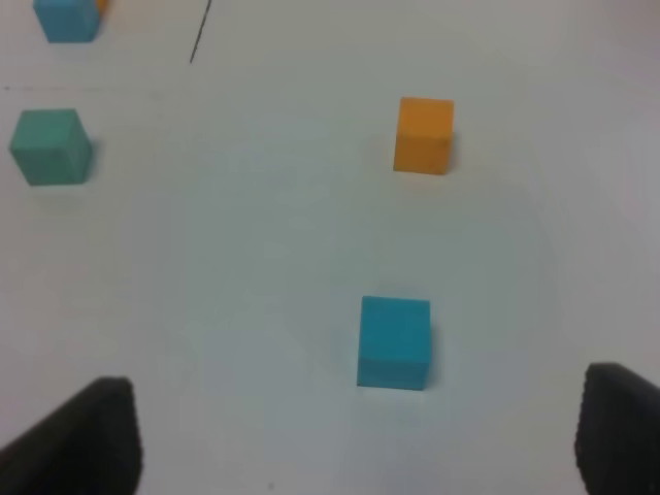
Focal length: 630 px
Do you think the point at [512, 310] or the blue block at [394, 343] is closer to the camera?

blue block at [394, 343]

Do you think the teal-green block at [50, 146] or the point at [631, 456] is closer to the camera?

point at [631, 456]

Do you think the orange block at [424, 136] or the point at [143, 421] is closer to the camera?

point at [143, 421]

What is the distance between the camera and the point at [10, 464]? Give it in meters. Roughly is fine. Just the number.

0.09

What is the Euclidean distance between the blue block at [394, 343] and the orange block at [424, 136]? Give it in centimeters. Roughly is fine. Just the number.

17

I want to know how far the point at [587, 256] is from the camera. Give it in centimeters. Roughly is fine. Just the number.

44

